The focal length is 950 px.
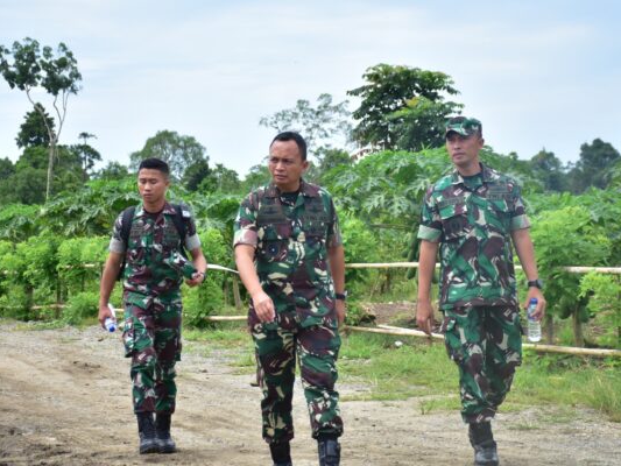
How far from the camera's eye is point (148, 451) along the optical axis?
5728 millimetres

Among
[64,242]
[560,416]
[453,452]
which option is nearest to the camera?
[453,452]

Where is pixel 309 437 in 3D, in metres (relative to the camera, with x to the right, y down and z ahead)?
(-0.01, 1.38, 6.39)

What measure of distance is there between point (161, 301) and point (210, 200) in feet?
39.5

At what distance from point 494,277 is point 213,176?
3415 cm

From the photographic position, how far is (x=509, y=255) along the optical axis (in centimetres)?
529

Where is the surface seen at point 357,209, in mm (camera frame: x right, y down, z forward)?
(608, -312, 12382)

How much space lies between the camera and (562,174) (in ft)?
241

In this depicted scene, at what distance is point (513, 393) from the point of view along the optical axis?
7942 millimetres

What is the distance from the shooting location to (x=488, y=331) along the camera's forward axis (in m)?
5.28

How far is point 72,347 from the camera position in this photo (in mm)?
12967

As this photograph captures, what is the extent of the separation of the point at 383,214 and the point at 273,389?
7.99 meters

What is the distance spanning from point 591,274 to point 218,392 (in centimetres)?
352

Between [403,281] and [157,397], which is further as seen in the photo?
[403,281]

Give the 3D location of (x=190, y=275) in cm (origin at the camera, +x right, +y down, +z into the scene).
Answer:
(-75, 27, 595)

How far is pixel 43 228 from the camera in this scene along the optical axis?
22840 millimetres

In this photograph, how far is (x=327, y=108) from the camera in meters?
37.2

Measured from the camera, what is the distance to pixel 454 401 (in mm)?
7740

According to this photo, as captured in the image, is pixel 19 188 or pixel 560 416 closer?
pixel 560 416

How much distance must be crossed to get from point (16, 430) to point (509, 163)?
25.1 feet

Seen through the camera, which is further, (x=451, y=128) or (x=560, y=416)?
(x=560, y=416)

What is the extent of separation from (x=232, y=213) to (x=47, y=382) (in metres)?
8.33

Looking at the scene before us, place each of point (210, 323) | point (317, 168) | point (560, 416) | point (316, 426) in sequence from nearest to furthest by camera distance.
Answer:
1. point (316, 426)
2. point (560, 416)
3. point (210, 323)
4. point (317, 168)
